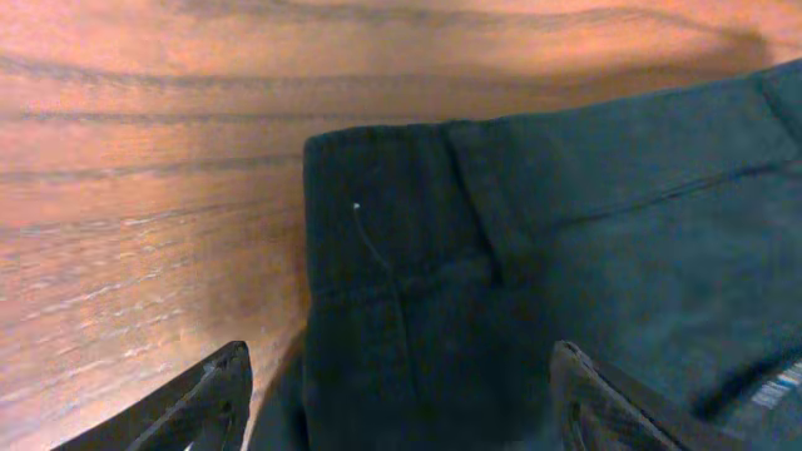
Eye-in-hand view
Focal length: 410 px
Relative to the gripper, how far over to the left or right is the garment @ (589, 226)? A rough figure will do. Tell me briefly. Something like 8 cm to the right.
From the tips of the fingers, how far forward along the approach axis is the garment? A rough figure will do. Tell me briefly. Estimated 8 cm.
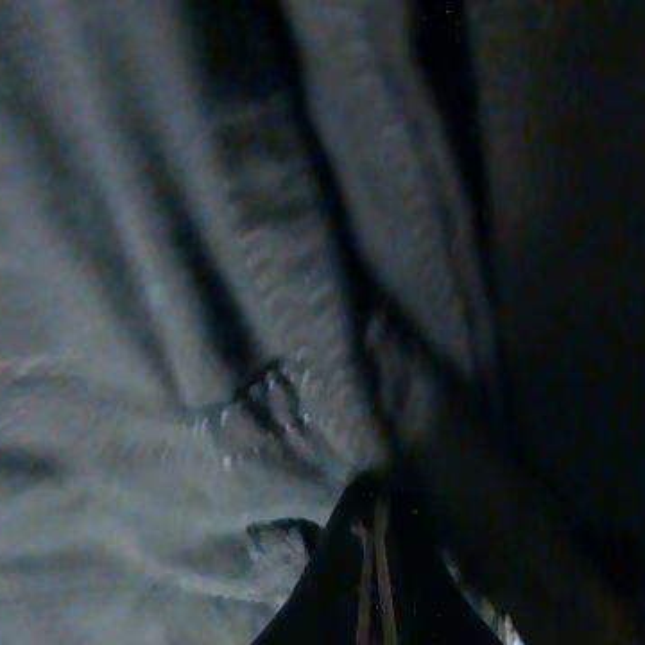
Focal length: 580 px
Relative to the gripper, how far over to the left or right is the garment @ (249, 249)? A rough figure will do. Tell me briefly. Something like 2 cm to the left.
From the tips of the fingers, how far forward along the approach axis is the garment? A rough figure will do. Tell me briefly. Estimated 3 cm.
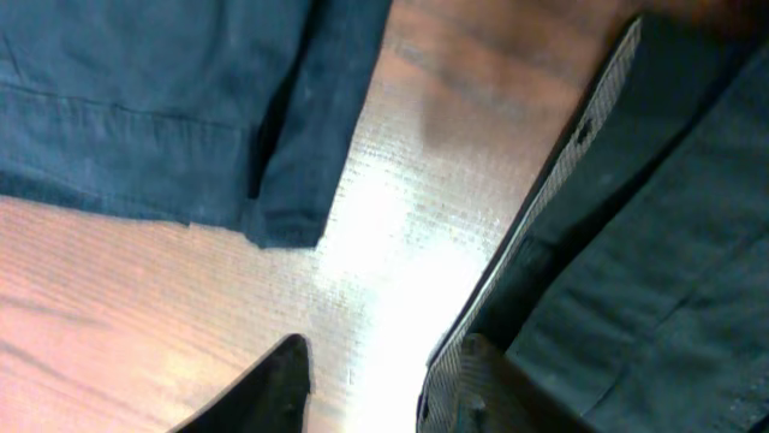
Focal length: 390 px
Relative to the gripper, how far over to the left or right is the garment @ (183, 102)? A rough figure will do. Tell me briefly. Something like 7 cm to the left.
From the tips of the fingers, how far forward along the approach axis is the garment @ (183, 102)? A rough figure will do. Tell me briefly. Estimated 6 cm.
